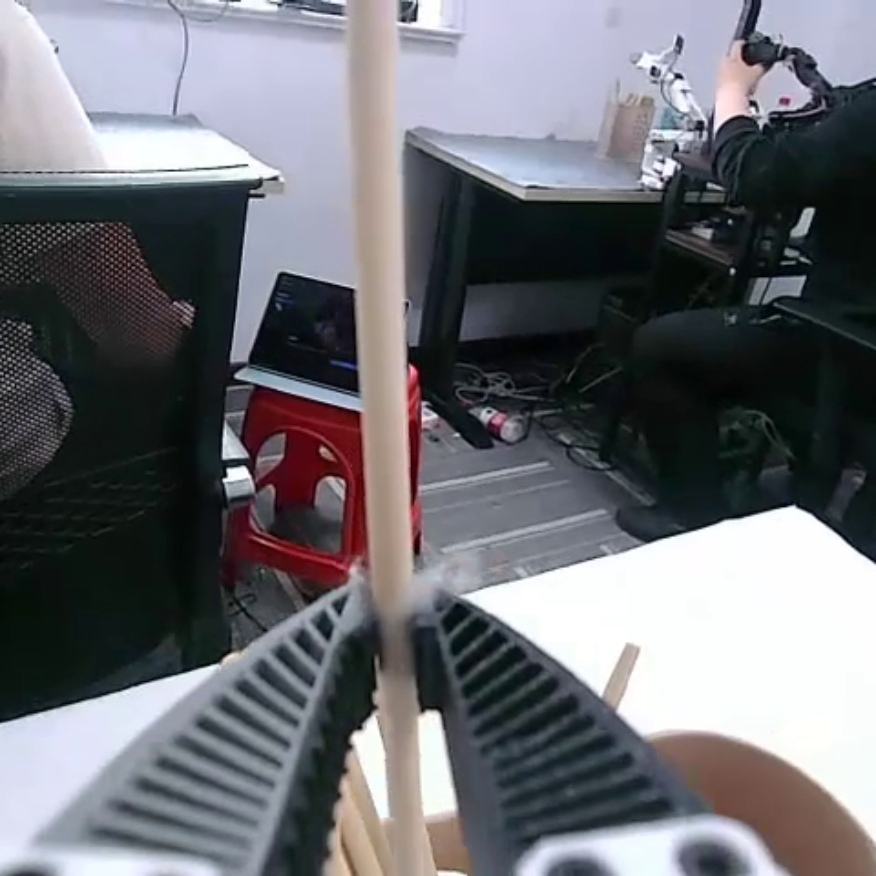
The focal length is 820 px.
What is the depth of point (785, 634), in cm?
54.4
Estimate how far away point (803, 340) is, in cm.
161.0
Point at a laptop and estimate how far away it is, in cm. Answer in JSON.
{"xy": [303, 356], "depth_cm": 141.3}
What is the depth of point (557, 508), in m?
1.958
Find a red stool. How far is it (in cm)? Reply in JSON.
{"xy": [323, 437], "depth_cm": 140.7}
